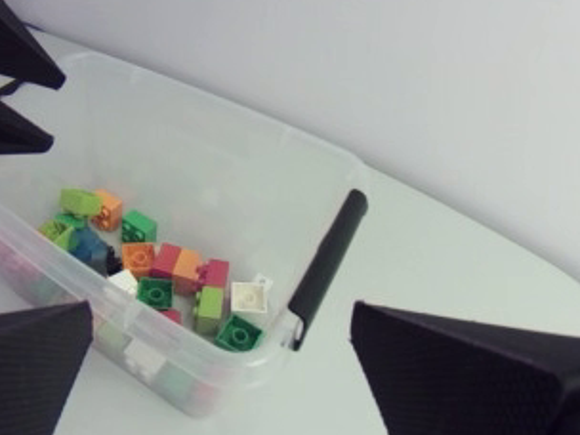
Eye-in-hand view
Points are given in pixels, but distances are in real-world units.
| dist pixel (x=424, y=338) to pixel (x=86, y=168) | 40 cm. |
| dist pixel (x=166, y=195) to pixel (x=103, y=256) | 8 cm. |
| dist pixel (x=455, y=10) to pixel (x=191, y=4) | 38 cm. |
| pixel (x=455, y=10) z-depth | 45 cm. |
| depth reading for pixel (x=191, y=4) | 59 cm. |
